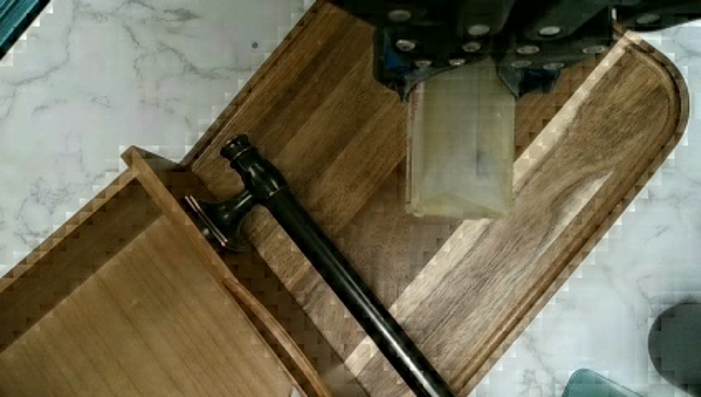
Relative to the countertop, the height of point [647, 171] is 1.9 cm.
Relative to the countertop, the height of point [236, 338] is 2.5 cm.
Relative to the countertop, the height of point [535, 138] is 1.6 cm.
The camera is 44.4 cm above the countertop.
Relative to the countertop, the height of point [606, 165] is 1.8 cm.
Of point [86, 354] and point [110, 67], point [86, 354] is higher.
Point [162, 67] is 0.0 cm above the countertop.
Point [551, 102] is 1.6 cm above the countertop.
